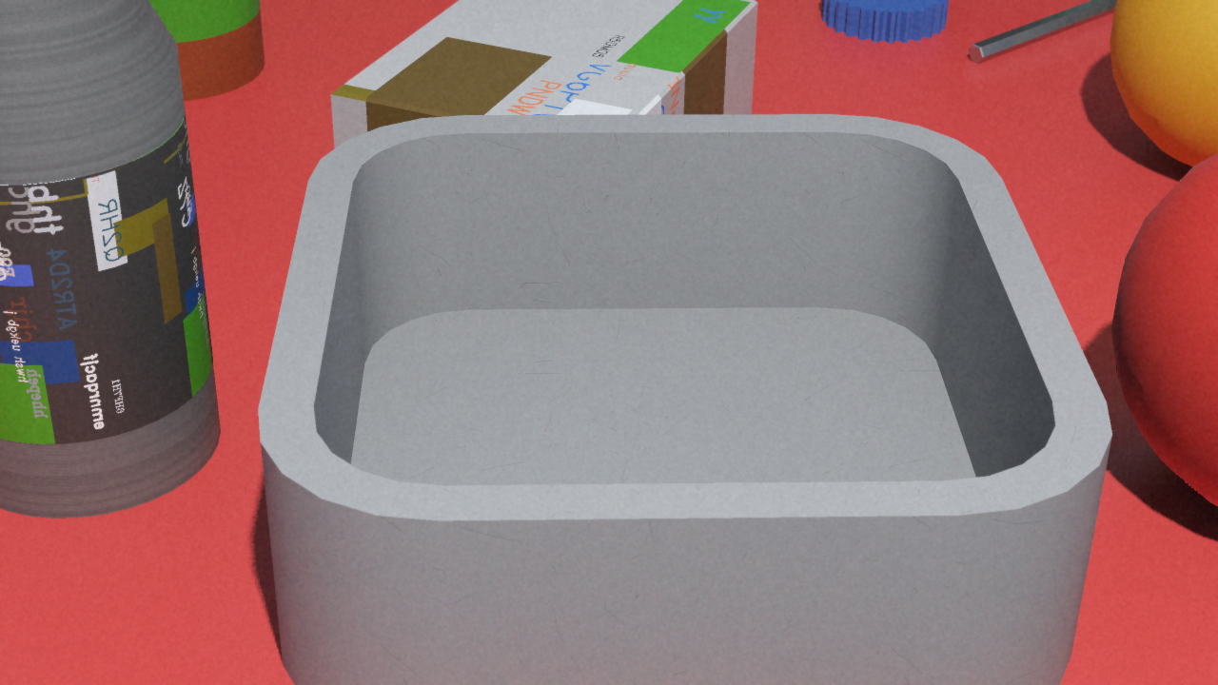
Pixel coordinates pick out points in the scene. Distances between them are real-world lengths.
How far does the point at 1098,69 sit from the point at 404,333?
0.695 ft

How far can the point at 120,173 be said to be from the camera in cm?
28.8

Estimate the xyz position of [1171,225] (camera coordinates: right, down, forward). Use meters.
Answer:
(0.089, -0.019, 0.300)

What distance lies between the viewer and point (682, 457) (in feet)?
1.071

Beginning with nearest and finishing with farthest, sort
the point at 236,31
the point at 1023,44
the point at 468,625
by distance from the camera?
the point at 468,625
the point at 236,31
the point at 1023,44

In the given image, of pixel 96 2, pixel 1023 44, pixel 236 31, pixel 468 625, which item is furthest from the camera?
pixel 1023 44

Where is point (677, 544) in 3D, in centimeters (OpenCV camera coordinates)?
(0.9, 2.7, 25.2)

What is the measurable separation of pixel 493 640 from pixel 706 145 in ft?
0.409

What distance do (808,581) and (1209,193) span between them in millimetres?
97

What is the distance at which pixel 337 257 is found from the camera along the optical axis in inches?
12.11

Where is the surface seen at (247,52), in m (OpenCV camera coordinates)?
(-0.088, -0.070, 0.461)

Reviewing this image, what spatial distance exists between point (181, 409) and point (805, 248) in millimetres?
122

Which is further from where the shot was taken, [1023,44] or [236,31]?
[1023,44]

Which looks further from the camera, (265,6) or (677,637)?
(265,6)

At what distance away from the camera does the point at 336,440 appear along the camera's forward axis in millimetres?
301

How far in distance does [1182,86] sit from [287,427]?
0.224 meters

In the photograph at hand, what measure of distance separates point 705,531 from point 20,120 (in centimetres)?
11.7

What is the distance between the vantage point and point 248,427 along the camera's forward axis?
0.338 m

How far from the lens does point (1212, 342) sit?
11.31 inches

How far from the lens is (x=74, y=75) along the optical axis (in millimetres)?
279

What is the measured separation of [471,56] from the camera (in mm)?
406

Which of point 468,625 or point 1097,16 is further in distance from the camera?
point 1097,16

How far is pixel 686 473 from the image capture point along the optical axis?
1.058ft
